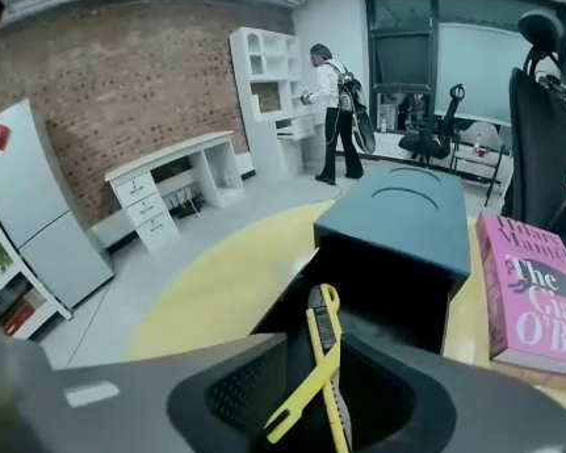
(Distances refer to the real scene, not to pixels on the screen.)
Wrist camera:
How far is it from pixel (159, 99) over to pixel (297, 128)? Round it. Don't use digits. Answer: one hundred fifty-two centimetres
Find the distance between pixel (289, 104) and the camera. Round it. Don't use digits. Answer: two hundred sixty-six centimetres
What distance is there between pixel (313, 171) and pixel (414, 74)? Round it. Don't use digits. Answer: two hundred centimetres
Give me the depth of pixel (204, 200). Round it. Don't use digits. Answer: two hundred thirty-nine centimetres
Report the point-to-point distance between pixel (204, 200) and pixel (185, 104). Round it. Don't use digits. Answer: one hundred thirteen centimetres
